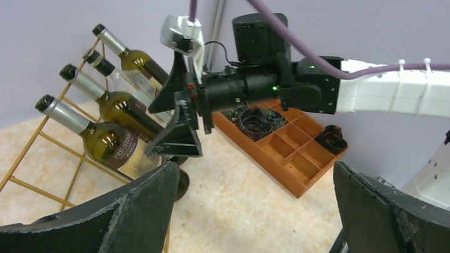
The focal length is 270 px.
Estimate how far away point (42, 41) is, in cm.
57.3
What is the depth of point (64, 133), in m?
0.624
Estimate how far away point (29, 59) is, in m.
0.573
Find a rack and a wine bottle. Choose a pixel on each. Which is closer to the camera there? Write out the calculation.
Rack: at (288, 153), depth ≈ 76.1 cm
Wine bottle: at (114, 148), depth ≈ 44.7 cm
Comparison: 44.7 < 76.1
Answer: wine bottle
